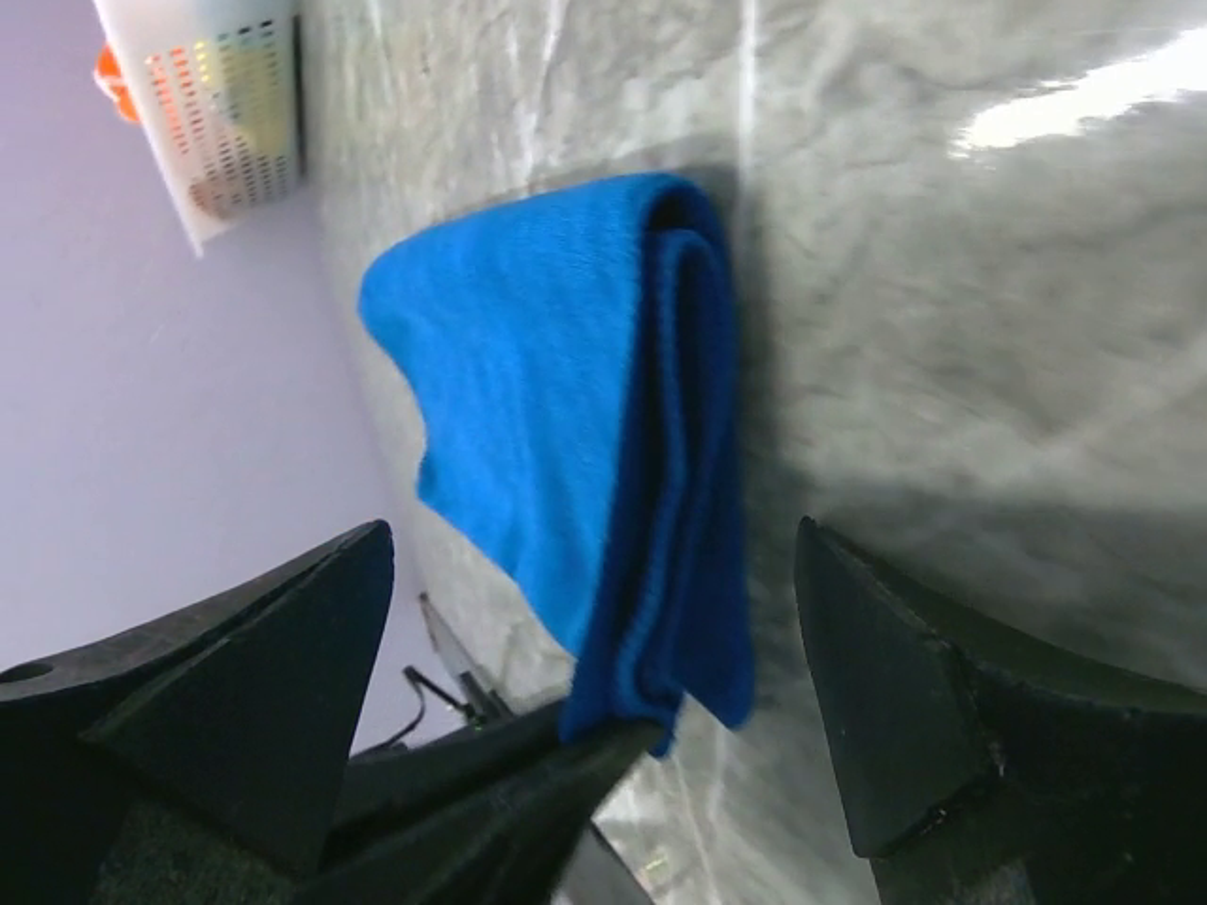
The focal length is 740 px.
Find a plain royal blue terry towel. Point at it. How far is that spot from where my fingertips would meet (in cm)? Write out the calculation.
Where the fingertips would meet: pixel (591, 541), depth ≈ 14.9 cm
Plain royal blue terry towel: pixel (559, 330), depth ≈ 19.4 cm
Ahead = object depth - fingertip depth = 19.4 - 14.9 = 4.5 cm
Right of the fingertips ≈ -1.0 cm
Down from the fingertips ≈ -4.9 cm
Distance = √(ahead² + right² + down²) = √(4.5² + (-1.0)² + (-4.9)²) = 6.7 cm
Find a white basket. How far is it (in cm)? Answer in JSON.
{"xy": [208, 65], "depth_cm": 45.3}
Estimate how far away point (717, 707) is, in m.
0.191
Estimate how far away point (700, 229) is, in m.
0.144
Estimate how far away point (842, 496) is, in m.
0.137
